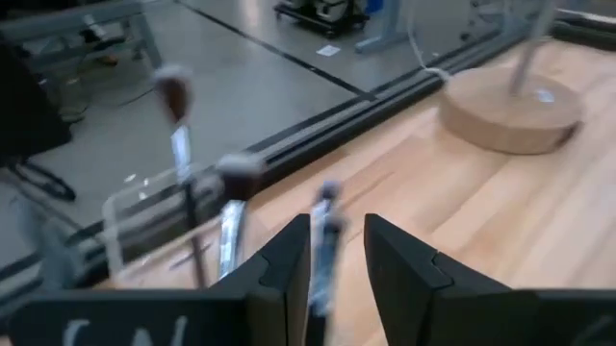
[request] Which direction in the picture, left or right, would the dark-handled brush located at 171,82 travel if it were pushed directly away from the gripper?
[A] left [B] right
[reply] [A] left
[request] Starting at the middle of the photo, does the path to the dark-handled brush located at 171,82 head towards or away from the right border?
[A] towards [B] away from
[reply] [B] away from
